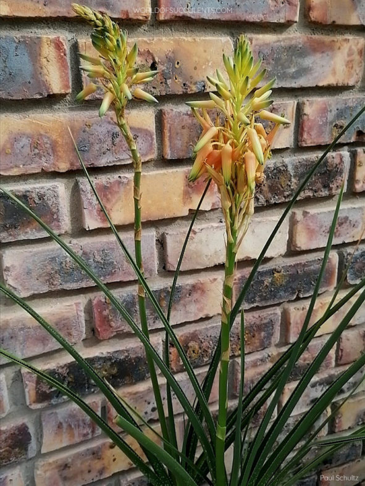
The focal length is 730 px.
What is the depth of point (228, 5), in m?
1.13
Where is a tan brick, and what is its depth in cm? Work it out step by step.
Location: (176, 61)
Edges: (80, 51), (222, 62)
Size in the image = sqrt((222 - 80)^2 + (62 - 51)^2) = 142 px
Actual size ≈ 22.1 cm
Depth = focal length * actual size / size in the image = 730 * 22.1 / 142 = 113.6 cm
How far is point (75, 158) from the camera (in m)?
1.11
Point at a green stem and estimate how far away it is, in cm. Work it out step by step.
Location: (141, 267)
Edges: (123, 112), (165, 443)
Size in the image = sqrt((165 - 123)^2 + (443 - 112)^2) = 334 px
Actual size ≈ 43.1 cm
Depth = focal length * actual size / size in the image = 730 * 43.1 / 334 = 94.2 cm
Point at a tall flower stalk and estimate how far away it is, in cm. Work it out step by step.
Location: (234, 177)
Edges: (218, 483), (243, 36)
Size in the image = sqrt((243 - 218)^2 + (483 - 36)^2) = 448 px
Actual size ≈ 50.5 cm
Depth = focal length * actual size / size in the image = 730 * 50.5 / 448 = 82.3 cm
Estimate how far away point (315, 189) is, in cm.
130.1
